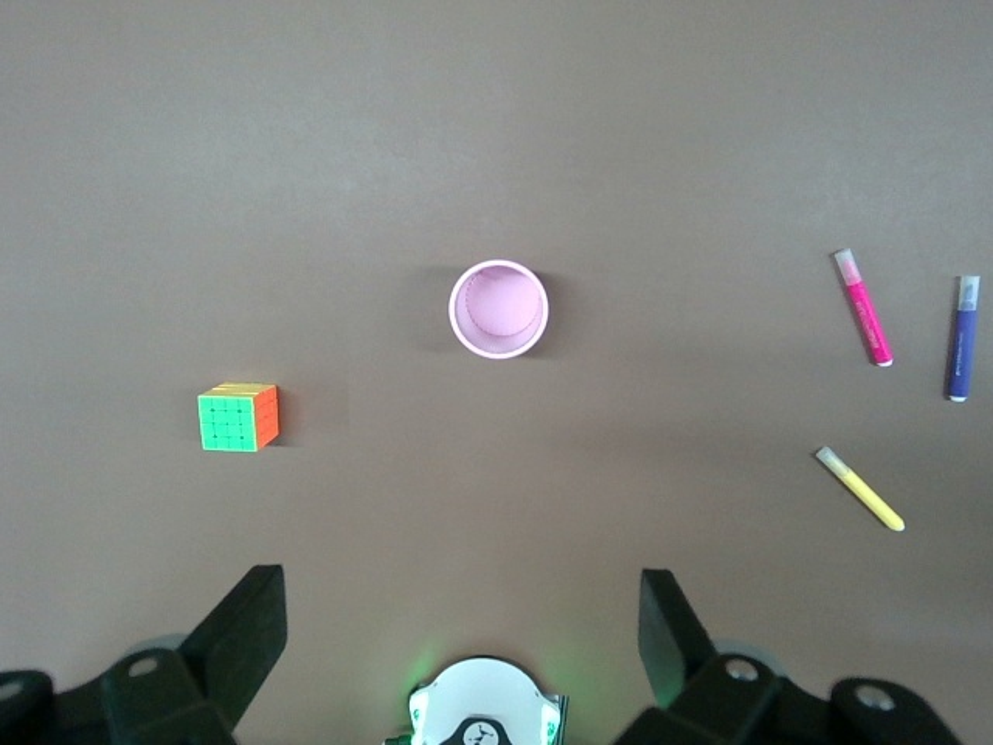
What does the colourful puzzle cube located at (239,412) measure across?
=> 0.077 m
